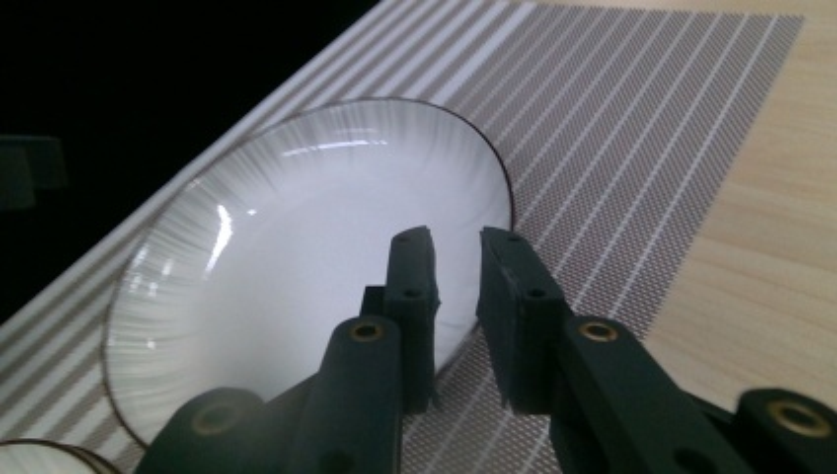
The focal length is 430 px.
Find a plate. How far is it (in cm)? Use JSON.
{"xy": [263, 249], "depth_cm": 23.0}
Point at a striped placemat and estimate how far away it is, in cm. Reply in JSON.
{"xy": [610, 95], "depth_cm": 22.5}
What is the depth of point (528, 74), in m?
0.257
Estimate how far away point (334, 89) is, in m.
0.313
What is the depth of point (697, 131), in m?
0.194
